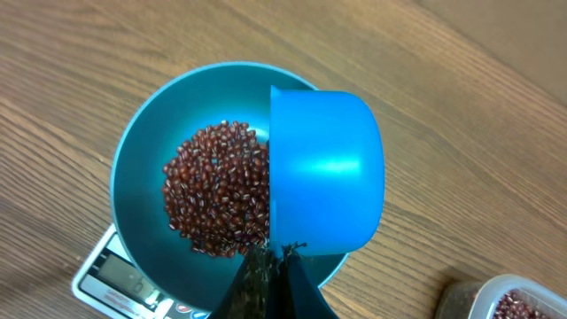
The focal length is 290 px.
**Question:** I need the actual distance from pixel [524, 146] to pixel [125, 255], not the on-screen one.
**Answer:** roughly 18.8 in

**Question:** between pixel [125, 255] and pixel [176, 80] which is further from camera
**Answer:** pixel [125, 255]

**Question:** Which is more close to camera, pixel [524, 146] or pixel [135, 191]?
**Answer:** pixel [135, 191]

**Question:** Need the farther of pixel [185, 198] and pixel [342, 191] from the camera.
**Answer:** pixel [185, 198]

